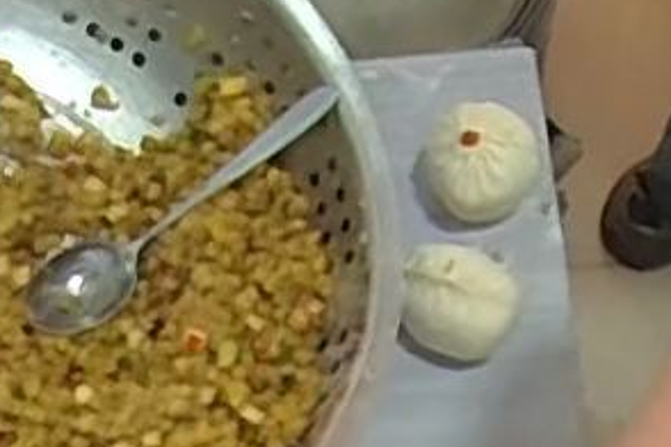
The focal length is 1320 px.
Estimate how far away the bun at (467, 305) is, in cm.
73.0
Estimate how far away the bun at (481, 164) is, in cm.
76.8
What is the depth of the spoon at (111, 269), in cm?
68.4
